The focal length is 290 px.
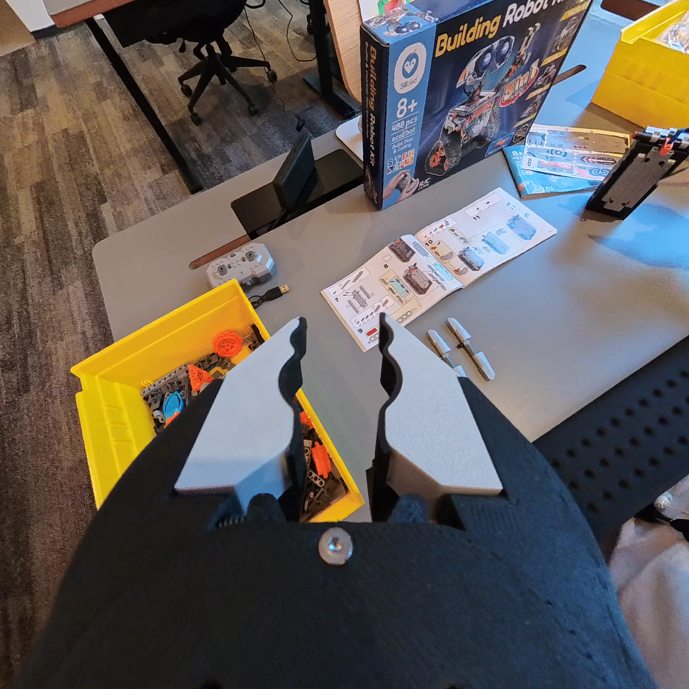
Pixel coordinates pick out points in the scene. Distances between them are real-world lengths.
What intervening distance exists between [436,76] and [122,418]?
22.50 inches

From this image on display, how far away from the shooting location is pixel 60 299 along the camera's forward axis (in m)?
1.455

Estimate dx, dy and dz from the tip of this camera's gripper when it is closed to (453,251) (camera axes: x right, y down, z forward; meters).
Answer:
(0.171, -0.132, 0.301)

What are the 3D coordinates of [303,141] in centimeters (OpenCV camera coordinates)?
(-7.4, -36.4, 51.9)

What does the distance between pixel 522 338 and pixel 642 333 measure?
149 millimetres

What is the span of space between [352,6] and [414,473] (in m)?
0.535

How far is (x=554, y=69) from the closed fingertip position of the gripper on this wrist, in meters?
0.594

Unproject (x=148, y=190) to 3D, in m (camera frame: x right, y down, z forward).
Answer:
(-1.168, -0.920, 1.722)

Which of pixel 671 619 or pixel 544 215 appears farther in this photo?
pixel 544 215

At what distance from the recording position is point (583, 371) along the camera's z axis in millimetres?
370

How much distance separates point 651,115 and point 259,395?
2.665 ft

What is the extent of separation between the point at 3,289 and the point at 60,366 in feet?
2.223

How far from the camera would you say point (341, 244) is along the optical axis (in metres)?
0.494

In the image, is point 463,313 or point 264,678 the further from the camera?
point 463,313

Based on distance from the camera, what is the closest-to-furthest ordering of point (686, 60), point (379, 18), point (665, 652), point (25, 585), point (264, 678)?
point (264, 678) → point (665, 652) → point (379, 18) → point (686, 60) → point (25, 585)

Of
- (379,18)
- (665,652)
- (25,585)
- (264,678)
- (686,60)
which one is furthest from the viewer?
(25,585)

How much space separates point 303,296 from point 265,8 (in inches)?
140.91

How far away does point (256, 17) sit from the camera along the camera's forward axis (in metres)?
2.483

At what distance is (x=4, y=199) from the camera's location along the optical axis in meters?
1.826

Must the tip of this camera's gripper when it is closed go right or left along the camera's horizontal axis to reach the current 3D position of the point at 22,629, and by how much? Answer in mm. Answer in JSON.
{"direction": "left", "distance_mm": 1029}

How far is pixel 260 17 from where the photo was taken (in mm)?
2466

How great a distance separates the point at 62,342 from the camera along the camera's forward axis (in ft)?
4.432

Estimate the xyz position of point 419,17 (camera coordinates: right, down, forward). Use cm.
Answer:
(8.2, -36.0, 31.8)

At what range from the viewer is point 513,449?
71mm

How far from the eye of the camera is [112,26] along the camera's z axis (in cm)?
103.4

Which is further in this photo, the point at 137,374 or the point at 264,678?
the point at 137,374

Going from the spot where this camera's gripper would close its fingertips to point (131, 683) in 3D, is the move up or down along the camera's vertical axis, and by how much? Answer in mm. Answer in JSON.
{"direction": "down", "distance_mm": 58}
